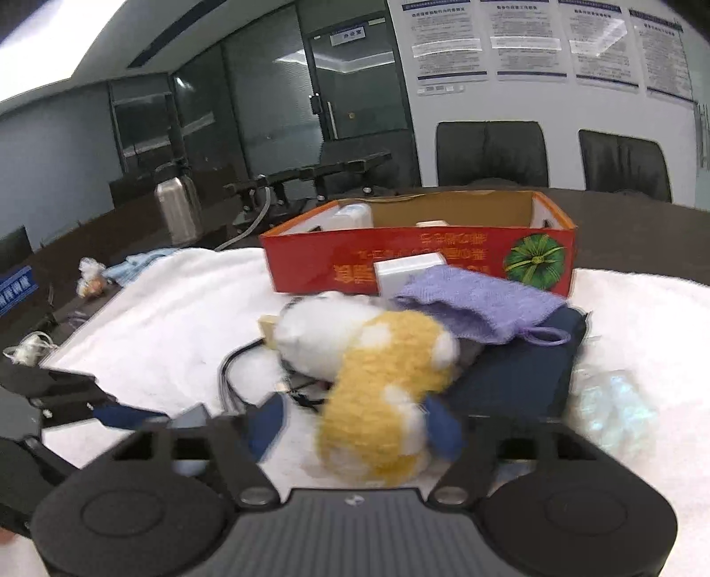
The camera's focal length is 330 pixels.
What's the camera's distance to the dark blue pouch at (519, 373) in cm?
14.7cm

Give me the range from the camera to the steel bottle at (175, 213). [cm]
84.4cm

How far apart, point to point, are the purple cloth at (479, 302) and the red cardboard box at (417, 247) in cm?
11.3cm

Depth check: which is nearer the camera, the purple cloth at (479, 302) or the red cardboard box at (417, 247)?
the purple cloth

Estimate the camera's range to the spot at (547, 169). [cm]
106.1cm

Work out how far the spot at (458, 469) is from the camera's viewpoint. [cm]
6.6cm

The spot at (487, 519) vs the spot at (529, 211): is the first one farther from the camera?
no

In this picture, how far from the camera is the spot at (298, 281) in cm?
35.6cm

